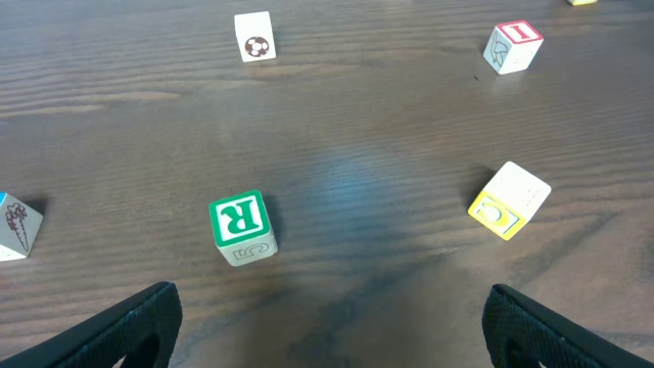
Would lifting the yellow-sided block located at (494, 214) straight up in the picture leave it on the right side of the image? yes
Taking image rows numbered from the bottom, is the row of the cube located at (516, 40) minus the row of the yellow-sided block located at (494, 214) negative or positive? positive
